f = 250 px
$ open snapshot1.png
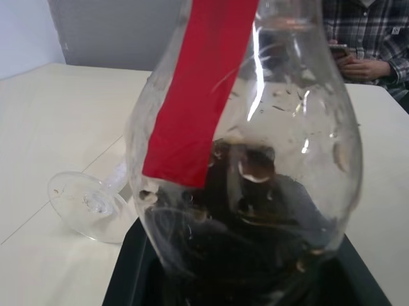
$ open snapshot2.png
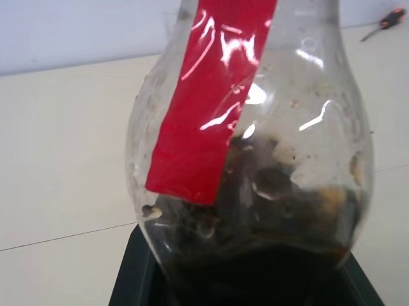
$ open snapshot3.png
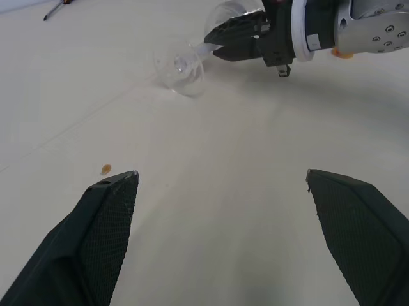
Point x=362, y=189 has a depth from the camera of 7cm.
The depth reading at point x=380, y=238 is 6cm.
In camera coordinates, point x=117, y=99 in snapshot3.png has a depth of 32cm.
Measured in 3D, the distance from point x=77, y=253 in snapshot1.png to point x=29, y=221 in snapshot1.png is 7cm.
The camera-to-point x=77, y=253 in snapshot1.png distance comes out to 21cm.
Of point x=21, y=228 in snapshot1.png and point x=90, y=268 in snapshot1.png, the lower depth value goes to point x=90, y=268 in snapshot1.png.
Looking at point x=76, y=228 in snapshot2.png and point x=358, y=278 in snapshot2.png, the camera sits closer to point x=358, y=278 in snapshot2.png.
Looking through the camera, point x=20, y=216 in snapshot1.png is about 24cm away.
